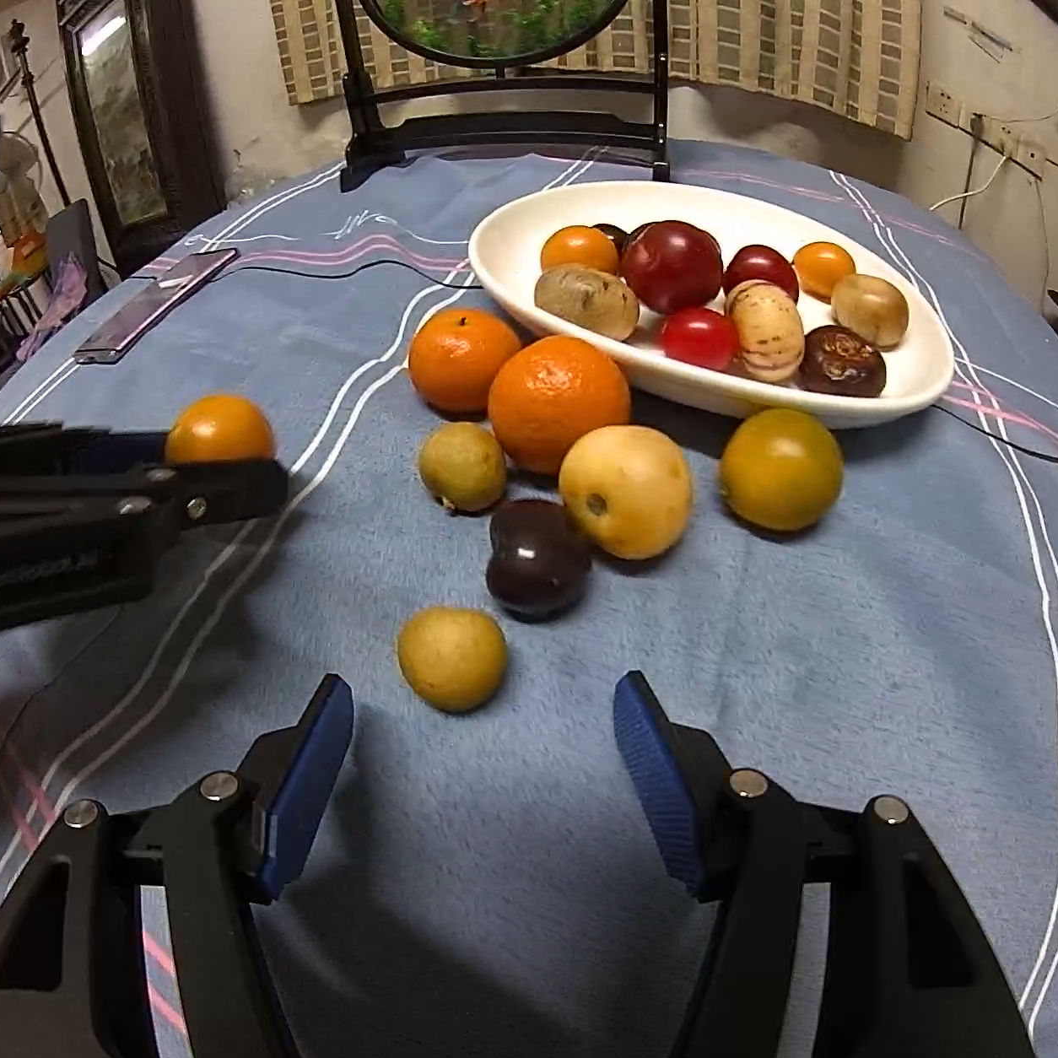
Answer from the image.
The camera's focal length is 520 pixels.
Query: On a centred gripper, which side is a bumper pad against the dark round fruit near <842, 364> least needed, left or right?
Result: Left.
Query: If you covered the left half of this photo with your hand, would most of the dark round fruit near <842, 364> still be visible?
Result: Yes.
